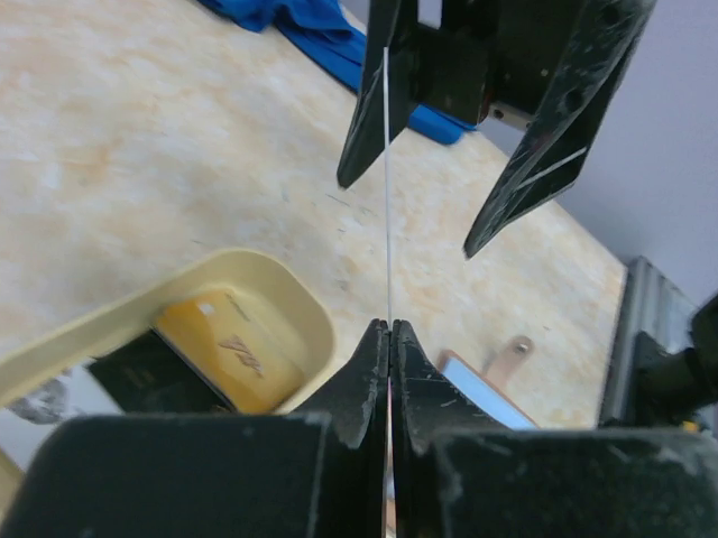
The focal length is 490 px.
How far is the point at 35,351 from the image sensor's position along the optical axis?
233 millimetres

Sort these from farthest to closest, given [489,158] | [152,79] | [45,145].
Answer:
[489,158] > [152,79] > [45,145]

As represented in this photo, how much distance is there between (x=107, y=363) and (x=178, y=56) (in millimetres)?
333

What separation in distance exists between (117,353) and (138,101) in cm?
23.9

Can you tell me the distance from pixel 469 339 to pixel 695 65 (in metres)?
0.519

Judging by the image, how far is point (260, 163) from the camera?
0.443 meters

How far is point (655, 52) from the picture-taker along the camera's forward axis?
2.079ft

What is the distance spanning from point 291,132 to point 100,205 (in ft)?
0.692

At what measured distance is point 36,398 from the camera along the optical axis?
24.3 cm

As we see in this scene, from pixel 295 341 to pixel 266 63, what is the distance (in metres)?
0.353

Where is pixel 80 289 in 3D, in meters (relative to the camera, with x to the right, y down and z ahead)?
(-0.165, 0.012, 0.296)

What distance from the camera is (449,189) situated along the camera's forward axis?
583 mm

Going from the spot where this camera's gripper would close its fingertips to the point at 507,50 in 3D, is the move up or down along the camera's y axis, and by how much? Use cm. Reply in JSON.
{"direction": "up", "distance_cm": 12.4}

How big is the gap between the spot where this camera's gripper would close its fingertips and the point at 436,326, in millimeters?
287

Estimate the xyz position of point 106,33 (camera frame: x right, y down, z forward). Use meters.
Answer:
(-0.225, -0.211, 0.444)

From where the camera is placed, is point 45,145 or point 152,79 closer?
point 45,145

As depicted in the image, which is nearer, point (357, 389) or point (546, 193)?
point (357, 389)

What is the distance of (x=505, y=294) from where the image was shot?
51.1 centimetres

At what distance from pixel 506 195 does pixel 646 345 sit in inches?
19.06

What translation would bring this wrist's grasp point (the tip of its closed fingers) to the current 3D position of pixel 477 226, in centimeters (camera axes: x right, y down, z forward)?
(4.4, -3.9, 7.0)

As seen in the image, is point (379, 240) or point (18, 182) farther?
point (379, 240)

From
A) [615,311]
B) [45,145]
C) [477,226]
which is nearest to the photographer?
[477,226]

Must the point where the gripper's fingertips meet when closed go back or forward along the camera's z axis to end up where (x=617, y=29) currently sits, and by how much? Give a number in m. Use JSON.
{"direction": "forward", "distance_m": 0.026}

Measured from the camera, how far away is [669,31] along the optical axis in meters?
0.616

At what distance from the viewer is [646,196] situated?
72.2 cm

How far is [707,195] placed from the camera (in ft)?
2.226

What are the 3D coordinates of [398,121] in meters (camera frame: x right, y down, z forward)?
(0.022, -0.081, 0.264)
